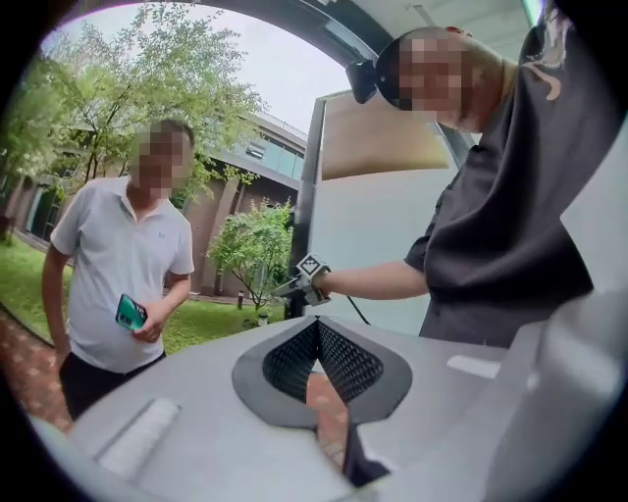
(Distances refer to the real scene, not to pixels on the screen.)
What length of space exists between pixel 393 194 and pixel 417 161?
23.4cm

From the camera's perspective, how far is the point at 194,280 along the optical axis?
488.5cm

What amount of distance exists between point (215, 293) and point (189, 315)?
3.123 meters

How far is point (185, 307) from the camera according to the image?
281.0cm

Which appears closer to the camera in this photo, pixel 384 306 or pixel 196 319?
pixel 384 306

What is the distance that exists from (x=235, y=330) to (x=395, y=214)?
3.124m

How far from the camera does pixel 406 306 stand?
1.919 feet

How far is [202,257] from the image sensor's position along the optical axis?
5.241 metres

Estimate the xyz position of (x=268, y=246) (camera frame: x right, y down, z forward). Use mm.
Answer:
(-911, -1, 2755)

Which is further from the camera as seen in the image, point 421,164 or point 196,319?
point 196,319

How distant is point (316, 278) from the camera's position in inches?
17.74

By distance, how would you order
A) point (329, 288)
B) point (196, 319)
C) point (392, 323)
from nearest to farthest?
point (329, 288) → point (392, 323) → point (196, 319)

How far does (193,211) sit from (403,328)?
746.9cm

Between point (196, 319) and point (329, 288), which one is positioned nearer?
point (329, 288)

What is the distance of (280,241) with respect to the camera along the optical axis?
9.256 ft

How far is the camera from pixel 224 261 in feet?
8.457

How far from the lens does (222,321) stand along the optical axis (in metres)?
2.710

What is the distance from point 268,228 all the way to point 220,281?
4416 millimetres

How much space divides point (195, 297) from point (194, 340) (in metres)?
3.340

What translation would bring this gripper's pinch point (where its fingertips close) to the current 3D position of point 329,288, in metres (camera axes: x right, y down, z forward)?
(0.032, 0.074, 0.326)

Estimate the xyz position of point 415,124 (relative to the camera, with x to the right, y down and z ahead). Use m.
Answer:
(0.628, -0.776, 0.664)

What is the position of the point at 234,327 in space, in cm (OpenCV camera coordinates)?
(-163.4, 162.8, 251.5)

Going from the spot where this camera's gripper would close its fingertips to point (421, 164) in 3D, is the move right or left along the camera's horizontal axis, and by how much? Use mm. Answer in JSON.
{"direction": "right", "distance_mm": 553}

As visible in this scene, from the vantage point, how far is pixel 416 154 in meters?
0.657

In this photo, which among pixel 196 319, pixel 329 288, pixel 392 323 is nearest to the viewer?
pixel 329 288

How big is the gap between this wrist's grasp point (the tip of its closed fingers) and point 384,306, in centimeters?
68.5
